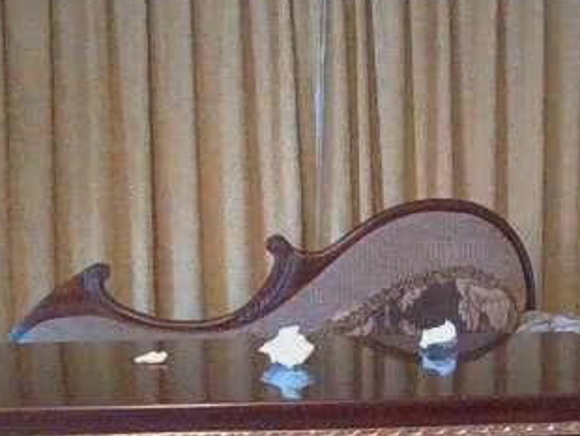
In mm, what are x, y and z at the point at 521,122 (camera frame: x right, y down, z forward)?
(901, -371, 2836)

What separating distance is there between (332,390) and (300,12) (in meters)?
2.322

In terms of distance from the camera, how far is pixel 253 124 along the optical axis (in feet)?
9.388

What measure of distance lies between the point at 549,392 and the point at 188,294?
7.369 feet

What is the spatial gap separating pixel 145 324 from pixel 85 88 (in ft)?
3.393

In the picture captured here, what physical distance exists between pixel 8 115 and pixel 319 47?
3.882 feet

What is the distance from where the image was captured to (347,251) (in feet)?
7.581

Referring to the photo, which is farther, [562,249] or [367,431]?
[562,249]

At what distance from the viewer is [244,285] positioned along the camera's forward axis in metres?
2.844

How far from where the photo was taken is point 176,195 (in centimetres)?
285.6

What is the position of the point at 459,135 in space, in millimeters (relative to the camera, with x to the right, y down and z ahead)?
(663, -319, 2860)

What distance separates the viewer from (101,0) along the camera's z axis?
289.4 centimetres

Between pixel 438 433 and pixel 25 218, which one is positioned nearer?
pixel 438 433

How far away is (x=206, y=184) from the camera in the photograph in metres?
2.857

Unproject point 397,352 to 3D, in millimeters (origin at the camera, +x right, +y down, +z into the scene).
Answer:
(142, 177, 945)

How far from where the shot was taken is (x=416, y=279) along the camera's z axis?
2.048m

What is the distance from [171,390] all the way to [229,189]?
2107mm

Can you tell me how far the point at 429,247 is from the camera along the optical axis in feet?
7.339

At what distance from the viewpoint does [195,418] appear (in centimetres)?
70.0

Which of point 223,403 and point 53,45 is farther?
point 53,45

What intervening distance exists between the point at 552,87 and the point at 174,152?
58.23 inches
